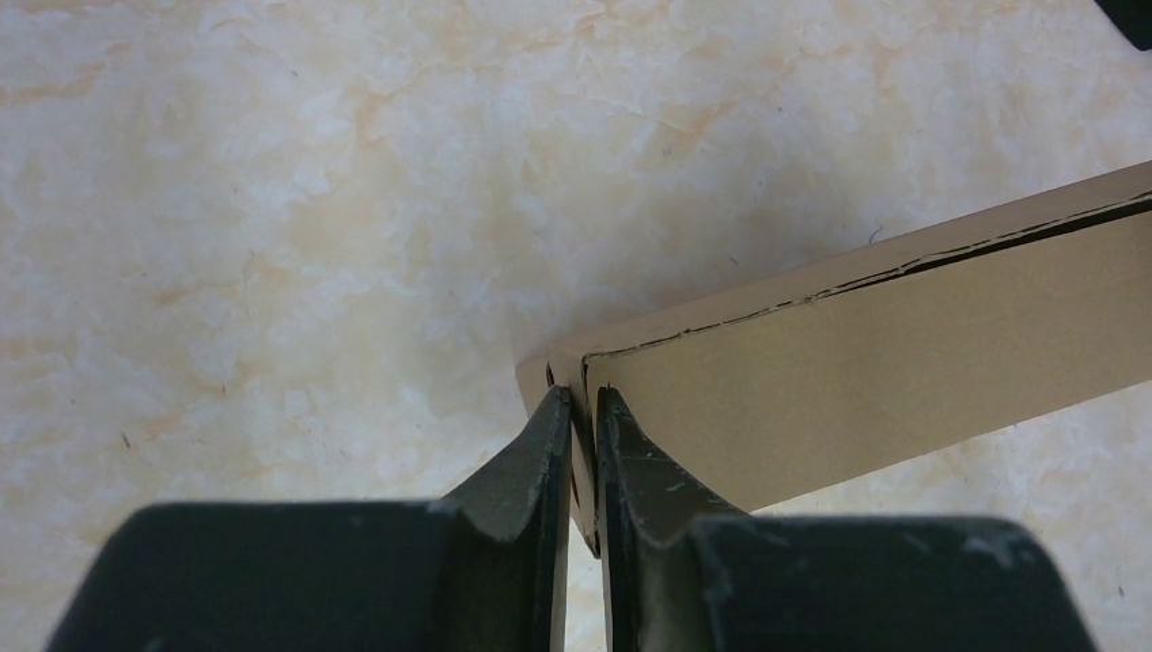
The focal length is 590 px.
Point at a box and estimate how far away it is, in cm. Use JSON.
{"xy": [837, 367], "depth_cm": 18.9}
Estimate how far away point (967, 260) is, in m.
0.203
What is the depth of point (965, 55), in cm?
42.3
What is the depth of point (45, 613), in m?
0.306
